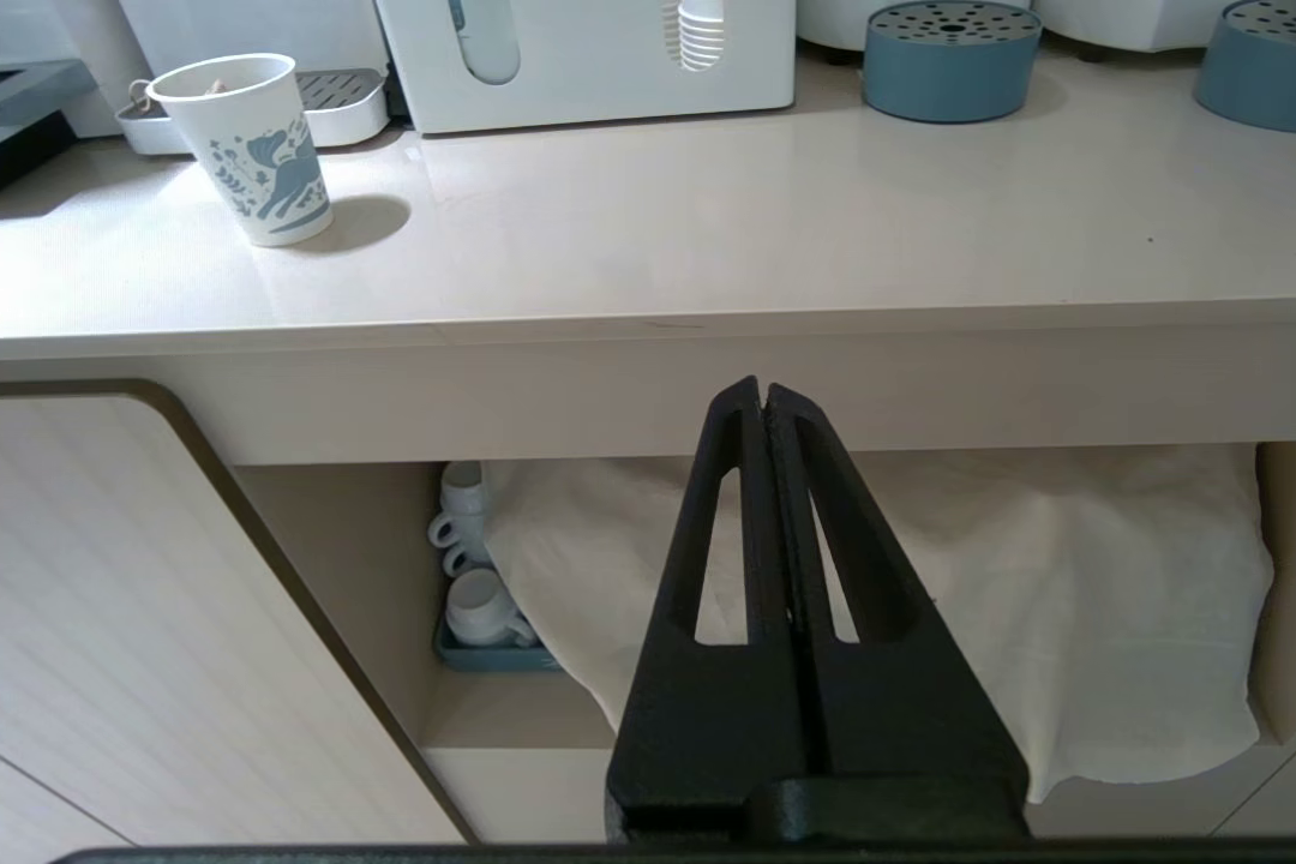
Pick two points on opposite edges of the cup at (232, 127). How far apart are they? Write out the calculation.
Physical size ≈ 10.6 cm
Edge pixels: (215, 59), (262, 245)
Apparent size = √((262 - 215)² + (245 - 59)²) = 192 px
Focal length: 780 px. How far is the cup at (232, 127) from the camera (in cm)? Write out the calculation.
Depth = focal length × physical size / apparent size = 780 × 10.6 / 192 = 43.1 cm
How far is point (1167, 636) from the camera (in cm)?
69.7
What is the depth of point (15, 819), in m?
0.88
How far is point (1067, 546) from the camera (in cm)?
65.0
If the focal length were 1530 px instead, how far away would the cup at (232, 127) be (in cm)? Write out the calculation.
Depth = focal length × physical size / apparent size = 1530 × 10.6 / 192 = 84.5 cm
